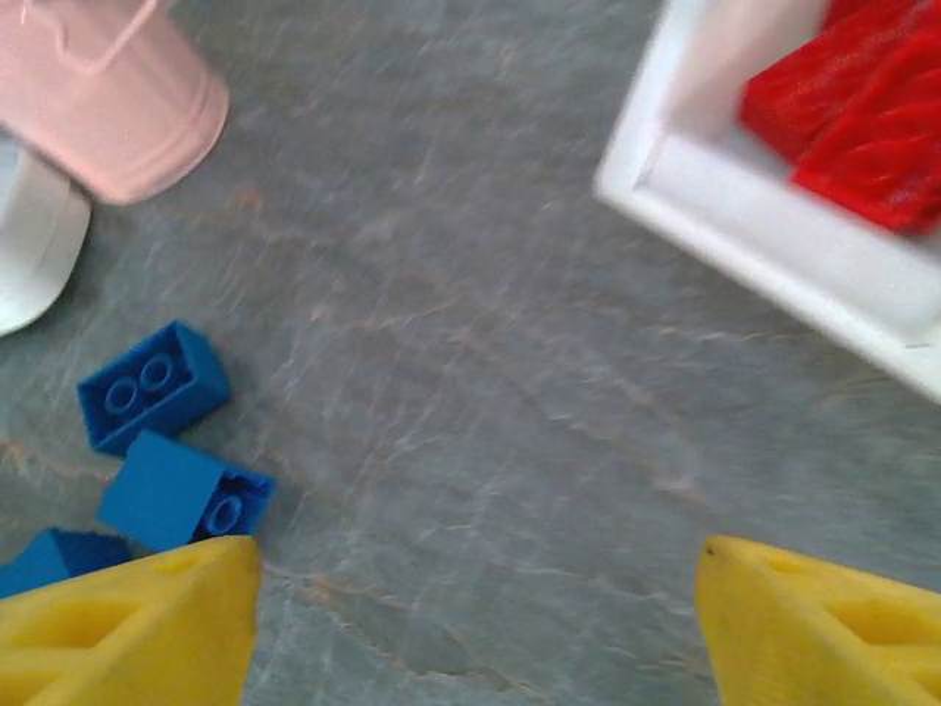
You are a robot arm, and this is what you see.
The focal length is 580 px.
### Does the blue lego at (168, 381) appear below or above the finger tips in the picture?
above

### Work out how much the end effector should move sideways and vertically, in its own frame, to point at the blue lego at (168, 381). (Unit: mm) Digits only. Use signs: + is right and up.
[-116, -33]

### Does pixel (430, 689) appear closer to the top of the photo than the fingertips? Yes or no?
no

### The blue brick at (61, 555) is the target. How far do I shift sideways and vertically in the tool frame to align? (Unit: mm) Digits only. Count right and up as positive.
[-137, -70]

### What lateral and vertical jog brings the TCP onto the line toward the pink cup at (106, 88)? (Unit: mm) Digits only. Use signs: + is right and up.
[-159, 66]

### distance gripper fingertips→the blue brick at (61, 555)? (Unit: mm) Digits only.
169

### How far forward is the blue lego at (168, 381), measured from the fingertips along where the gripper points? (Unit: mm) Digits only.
119

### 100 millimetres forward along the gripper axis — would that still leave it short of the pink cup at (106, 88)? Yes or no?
yes

